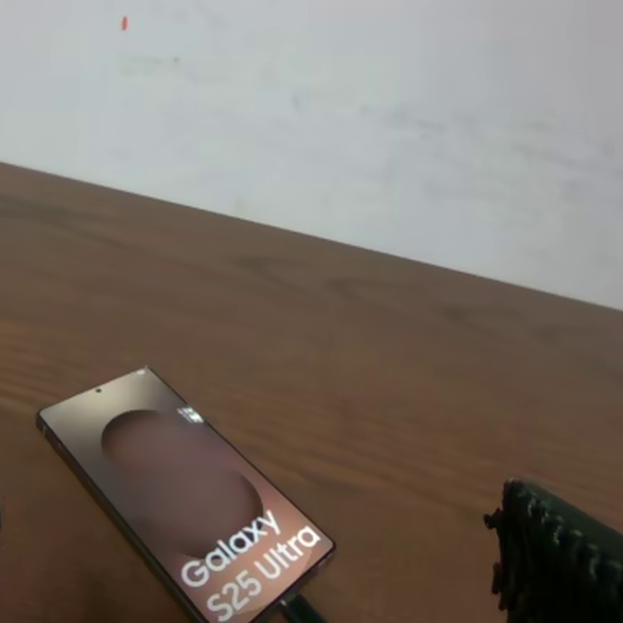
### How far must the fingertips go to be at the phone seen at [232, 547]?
19 cm

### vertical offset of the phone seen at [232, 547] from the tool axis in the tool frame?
15 cm down

